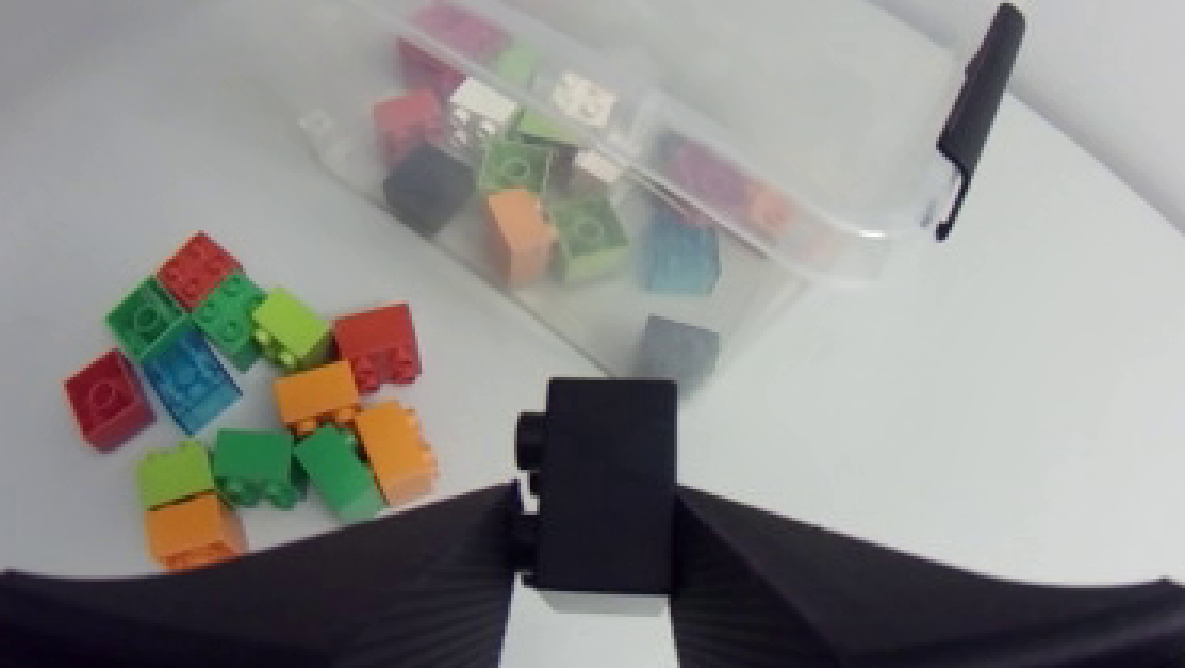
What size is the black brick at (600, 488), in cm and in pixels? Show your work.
Physical size ≈ 3.0 cm
Opposite edges: (600, 378), (600, 592)
Size in pixels = 592 − 378 = 214 px
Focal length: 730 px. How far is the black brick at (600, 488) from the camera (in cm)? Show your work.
Depth = focal length × physical size / size in pixels = 730 × 3.0 / 214 = 10.2 cm
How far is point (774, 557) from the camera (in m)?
0.066
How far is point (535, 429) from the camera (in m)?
0.103
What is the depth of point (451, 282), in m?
0.332
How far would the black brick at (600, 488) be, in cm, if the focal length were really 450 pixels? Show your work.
Depth = focal length × physical size / size in pixels = 450 × 3.0 / 214 = 6.3 cm
